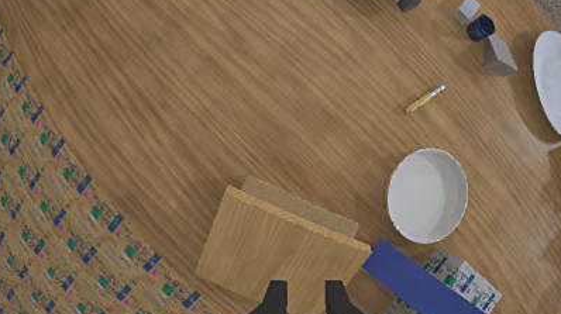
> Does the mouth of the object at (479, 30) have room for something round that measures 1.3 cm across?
Yes
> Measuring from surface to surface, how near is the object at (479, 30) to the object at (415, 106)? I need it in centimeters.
~10.1 cm
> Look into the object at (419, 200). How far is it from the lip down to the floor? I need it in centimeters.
~1.5 cm
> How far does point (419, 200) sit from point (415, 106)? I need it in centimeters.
~11.5 cm
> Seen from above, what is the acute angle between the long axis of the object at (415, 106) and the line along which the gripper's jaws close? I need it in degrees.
~32°
